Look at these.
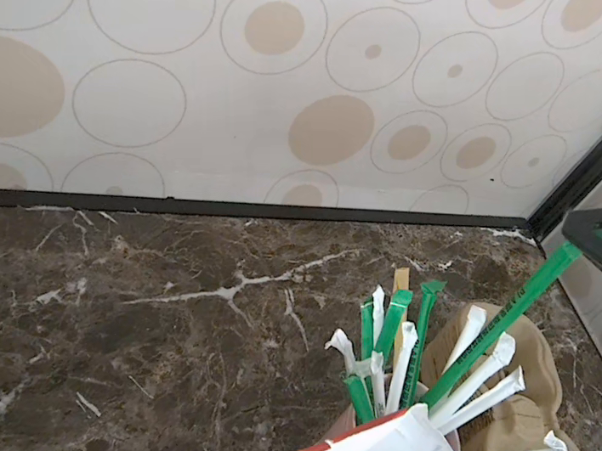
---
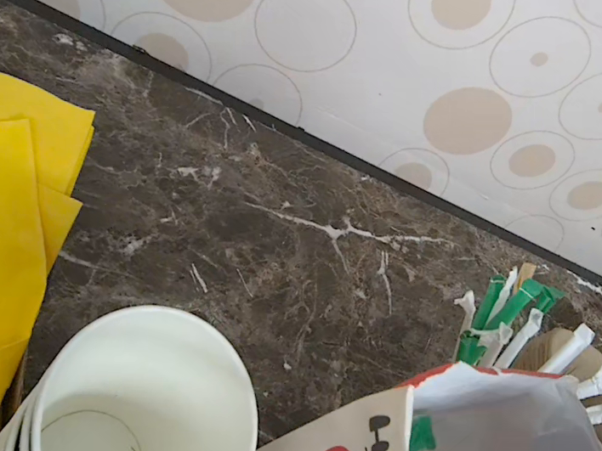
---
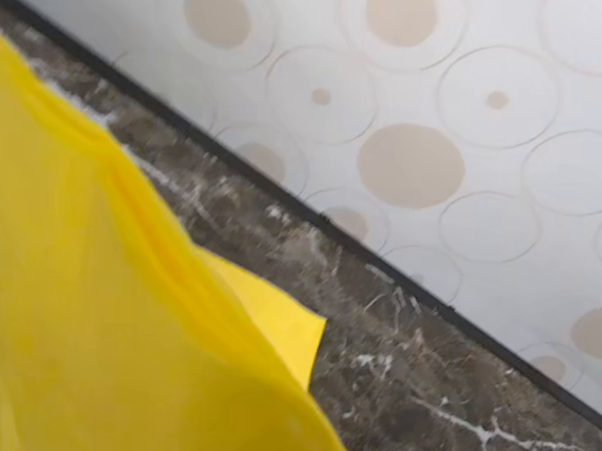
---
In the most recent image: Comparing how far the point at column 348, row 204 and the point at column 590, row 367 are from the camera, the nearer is the point at column 348, row 204.
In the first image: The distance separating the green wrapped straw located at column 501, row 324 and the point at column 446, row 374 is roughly 7 cm.
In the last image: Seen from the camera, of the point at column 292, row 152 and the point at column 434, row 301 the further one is the point at column 434, row 301.
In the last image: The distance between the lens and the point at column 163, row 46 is 52 cm.
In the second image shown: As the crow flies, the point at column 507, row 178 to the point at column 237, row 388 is 57 cm.
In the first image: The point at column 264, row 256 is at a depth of 65 cm.
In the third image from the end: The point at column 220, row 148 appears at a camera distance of 65 cm.
